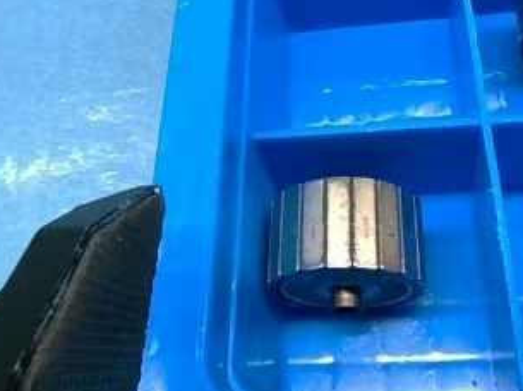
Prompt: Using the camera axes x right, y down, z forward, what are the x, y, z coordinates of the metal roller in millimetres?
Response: (8, 30, 135)

